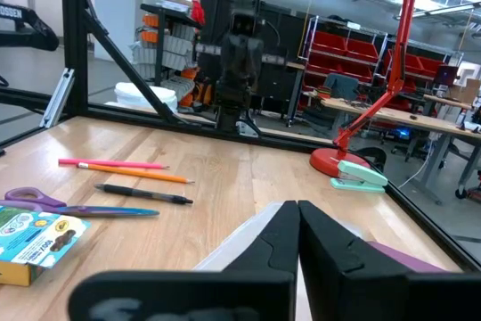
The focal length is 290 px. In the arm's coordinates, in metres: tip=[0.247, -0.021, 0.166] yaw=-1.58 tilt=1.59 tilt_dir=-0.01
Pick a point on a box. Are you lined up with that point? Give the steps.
Box: at (28, 237)
Where the gripper would land if lowered vertically: below the picture
Gap right in the picture ≈ -0.212 m
Gap up in the picture ≈ 0.134 m
Picture right, in the arm's axes = (cos(yaw), sin(yaw)) = (cos(-1.58), sin(-1.58)) = (-0.009, -1.000)
Picture up, in the arm's axes = (-sin(yaw), cos(yaw)) = (1.000, -0.009)
Move = gap right × picture right + gap up × picture up = -0.212 × (-0.009, -1.000) + 0.134 × (1.000, -0.009) = (0.136, 0.211) m
Target = tip + move = (0.247, -0.021) + (0.136, 0.211) = (0.383, 0.190) m
Distance to move = √(0.136² + 0.211²) = 0.251 m
Lined up (within 0.02 m)? 0.251 ≥ 0.02, so no
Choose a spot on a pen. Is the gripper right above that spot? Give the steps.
Pen: at (125, 191)
Where the gripper would land if lowered vertically: below the picture
Gap right in the picture ≈ -0.189 m
Gap up in the picture ≈ 0.281 m
Picture right, in the arm's axes = (cos(yaw), sin(yaw)) = (cos(-1.58), sin(-1.58)) = (-0.009, -1.000)
Picture up, in the arm's axes = (-sin(yaw), cos(yaw)) = (1.000, -0.009)
Move = gap right × picture right + gap up × picture up = -0.189 × (-0.009, -1.000) + 0.281 × (1.000, -0.009) = (0.283, 0.186) m
Target = tip + move = (0.247, -0.021) + (0.283, 0.186) = (0.530, 0.165) m
Distance to move = √(0.283² + 0.186²) = 0.339 m
Lined up (within 0.02 m)? 0.339 ≥ 0.02, so no
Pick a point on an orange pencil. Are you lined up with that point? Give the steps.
Orange pencil: at (115, 169)
Where the gripper would land if lowered vertically: below the picture
Gap right in the picture ≈ -0.233 m
Gap up in the picture ≈ 0.342 m
Picture right, in the arm's axes = (cos(yaw), sin(yaw)) = (cos(-1.58), sin(-1.58)) = (-0.009, -1.000)
Picture up, in the arm's axes = (-sin(yaw), cos(yaw)) = (1.000, -0.009)
Move = gap right × picture right + gap up × picture up = -0.233 × (-0.009, -1.000) + 0.342 × (1.000, -0.009) = (0.344, 0.230) m
Target = tip + move = (0.247, -0.021) + (0.344, 0.230) = (0.591, 0.209) m
Distance to move = √(0.344² + 0.230²) = 0.414 m
Lined up (within 0.02 m)? 0.414 ≥ 0.02, so no
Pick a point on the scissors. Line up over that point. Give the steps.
Scissors: at (26, 197)
Where the gripper would land if lowered vertically: below the picture
Gap right in the picture ≈ -0.291 m
Gap up in the picture ≈ 0.231 m
Picture right, in the arm's axes = (cos(yaw), sin(yaw)) = (cos(-1.58), sin(-1.58)) = (-0.009, -1.000)
Picture up, in the arm's axes = (-sin(yaw), cos(yaw)) = (1.000, -0.009)
Move = gap right × picture right + gap up × picture up = -0.291 × (-0.009, -1.000) + 0.231 × (1.000, -0.009) = (0.234, 0.289) m
Target = tip + move = (0.247, -0.021) + (0.234, 0.289) = (0.481, 0.268) m
Distance to move = √(0.234² + 0.289²) = 0.372 m
Lined up before the move (within 0.02 m)? 0.372 ≥ 0.02, so no
